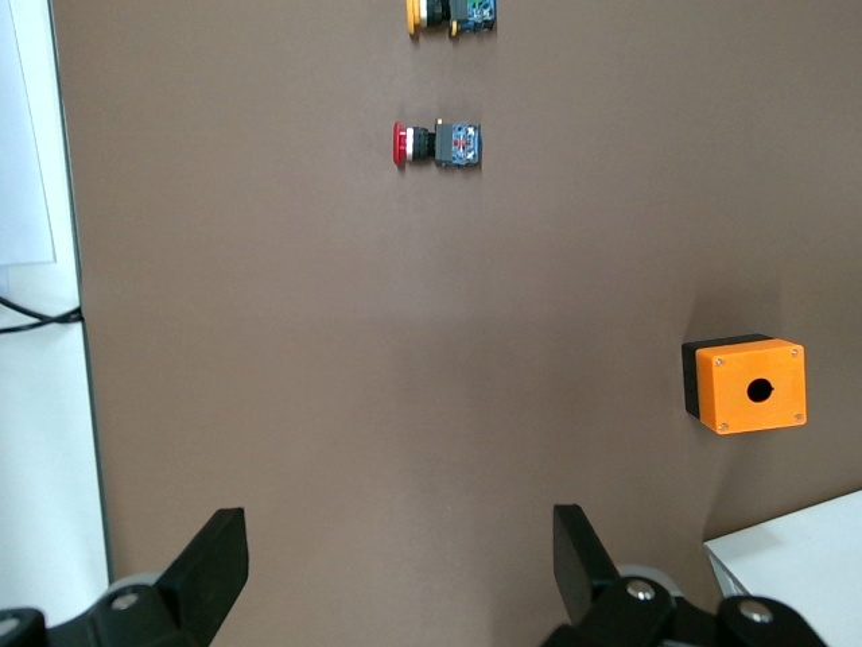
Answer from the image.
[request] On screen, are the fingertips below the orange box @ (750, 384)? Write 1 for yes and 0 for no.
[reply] 1
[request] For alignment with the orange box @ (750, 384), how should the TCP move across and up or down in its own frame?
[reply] Right 29.5 centimeters, then down 2.7 centimeters
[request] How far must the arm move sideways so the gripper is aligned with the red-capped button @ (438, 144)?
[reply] Right 1.8 centimeters
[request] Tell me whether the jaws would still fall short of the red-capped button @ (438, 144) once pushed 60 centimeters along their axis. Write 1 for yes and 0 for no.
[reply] 0
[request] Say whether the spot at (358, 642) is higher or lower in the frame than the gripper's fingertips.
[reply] Lower
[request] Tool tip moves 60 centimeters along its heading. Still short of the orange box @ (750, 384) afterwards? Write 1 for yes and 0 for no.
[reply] 0
